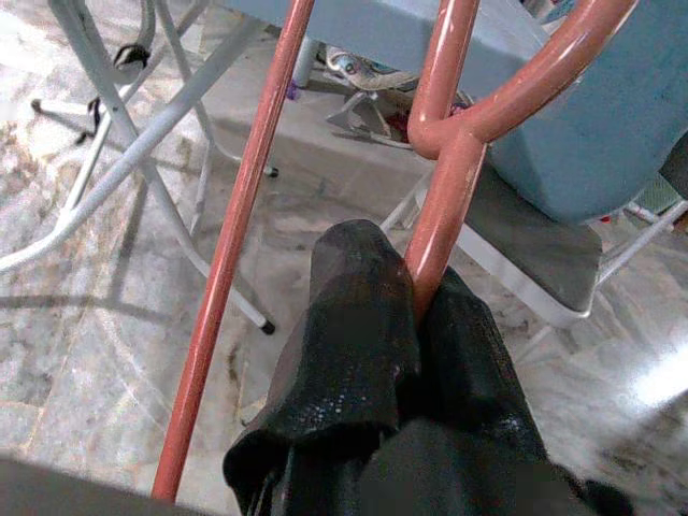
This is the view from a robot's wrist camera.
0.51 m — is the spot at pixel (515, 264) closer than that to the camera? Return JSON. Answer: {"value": false}
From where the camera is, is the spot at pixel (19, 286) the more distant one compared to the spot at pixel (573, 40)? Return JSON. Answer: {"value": true}
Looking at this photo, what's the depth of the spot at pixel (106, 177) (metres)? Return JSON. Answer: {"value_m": 0.646}
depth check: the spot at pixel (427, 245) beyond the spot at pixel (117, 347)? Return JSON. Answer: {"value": false}
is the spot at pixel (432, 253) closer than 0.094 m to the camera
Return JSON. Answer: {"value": true}
